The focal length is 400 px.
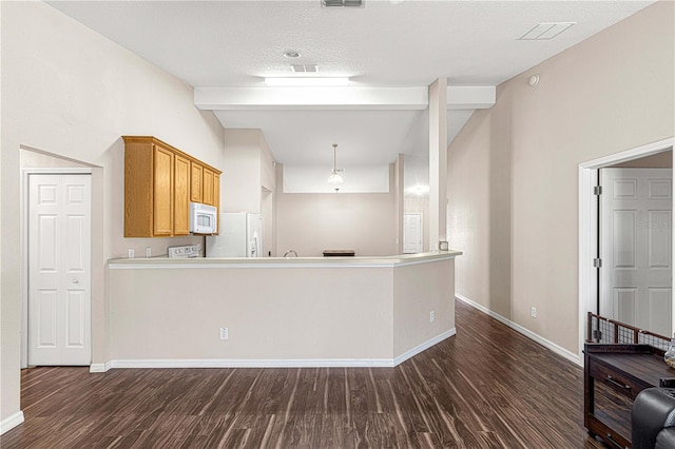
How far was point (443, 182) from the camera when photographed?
204 inches

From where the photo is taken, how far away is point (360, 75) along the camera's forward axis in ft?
16.3

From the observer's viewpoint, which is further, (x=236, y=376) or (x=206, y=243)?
(x=206, y=243)

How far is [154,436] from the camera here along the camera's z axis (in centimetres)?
261

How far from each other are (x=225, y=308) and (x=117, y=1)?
2816 mm

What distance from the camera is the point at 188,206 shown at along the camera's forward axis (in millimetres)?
4859

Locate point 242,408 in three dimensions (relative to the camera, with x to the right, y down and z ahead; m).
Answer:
(-0.72, 1.39, 3.00)

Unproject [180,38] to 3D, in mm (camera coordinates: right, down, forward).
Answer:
(-1554, -1847, 3934)

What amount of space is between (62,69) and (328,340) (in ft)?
10.9

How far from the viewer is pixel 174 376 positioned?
3.65m

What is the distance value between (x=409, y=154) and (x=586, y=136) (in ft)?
17.4

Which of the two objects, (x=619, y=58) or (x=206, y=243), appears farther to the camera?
(x=206, y=243)

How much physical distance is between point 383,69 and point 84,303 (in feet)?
13.5

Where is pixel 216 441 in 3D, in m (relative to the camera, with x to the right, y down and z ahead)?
(-0.78, 1.39, 2.55)

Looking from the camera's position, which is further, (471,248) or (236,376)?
(471,248)

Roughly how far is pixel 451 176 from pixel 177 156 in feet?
17.8

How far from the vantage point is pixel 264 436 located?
2.59 metres

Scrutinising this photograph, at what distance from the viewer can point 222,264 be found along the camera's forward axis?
387 centimetres

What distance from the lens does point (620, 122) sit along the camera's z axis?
3445mm

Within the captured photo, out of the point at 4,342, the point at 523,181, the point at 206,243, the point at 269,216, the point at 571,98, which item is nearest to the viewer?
the point at 4,342

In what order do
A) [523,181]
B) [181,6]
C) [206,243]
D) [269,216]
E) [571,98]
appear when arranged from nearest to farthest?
1. [181,6]
2. [571,98]
3. [523,181]
4. [206,243]
5. [269,216]

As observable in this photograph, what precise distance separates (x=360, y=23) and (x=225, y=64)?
6.02ft

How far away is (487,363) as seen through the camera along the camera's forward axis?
157 inches
